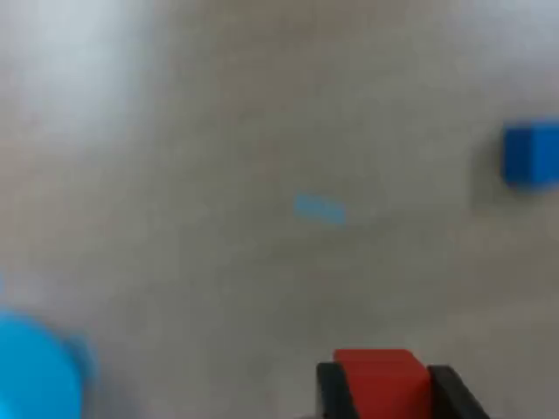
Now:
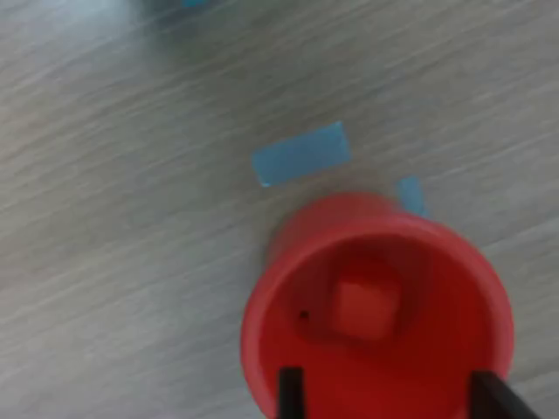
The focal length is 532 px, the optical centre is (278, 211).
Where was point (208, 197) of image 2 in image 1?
out of view
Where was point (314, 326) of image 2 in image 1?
out of view
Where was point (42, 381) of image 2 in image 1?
out of view
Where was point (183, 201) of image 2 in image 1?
out of view
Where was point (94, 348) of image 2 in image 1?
out of view
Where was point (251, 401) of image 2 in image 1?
out of view
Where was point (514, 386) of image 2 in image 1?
out of view
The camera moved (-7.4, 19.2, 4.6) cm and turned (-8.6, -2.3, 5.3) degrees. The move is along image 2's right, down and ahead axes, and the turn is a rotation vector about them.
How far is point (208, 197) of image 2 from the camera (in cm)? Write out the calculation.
Match in image 1: out of view, so can't triangulate
Depth by eye ≈ 24.8 cm
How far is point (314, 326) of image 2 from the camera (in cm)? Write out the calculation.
Match in image 1: out of view, so can't triangulate
Depth by eye ≈ 26.2 cm
